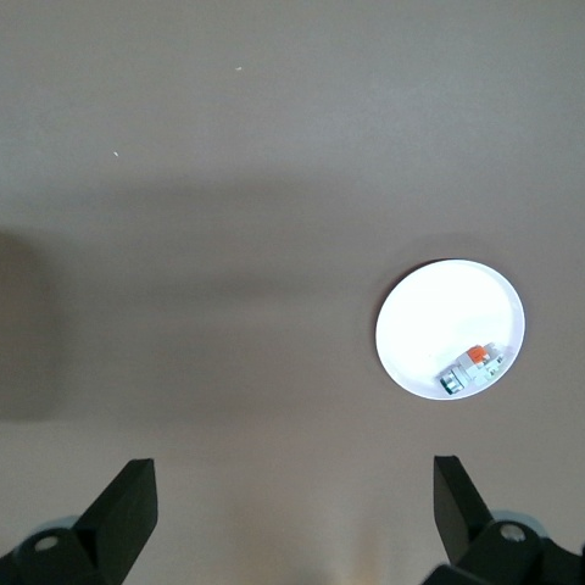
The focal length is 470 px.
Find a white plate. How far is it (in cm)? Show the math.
Pixel: (453, 305)
Opposite edges: (377, 329), (524, 329)
Size in the image = 524 - 377 = 147 px
True size ≈ 18.6 cm
Distance = focal length × true size / size in the image = 470 × 18.6 / 147 = 59.5 cm
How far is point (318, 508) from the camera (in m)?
0.676
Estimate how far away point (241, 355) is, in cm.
60.4
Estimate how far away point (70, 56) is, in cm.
49.9
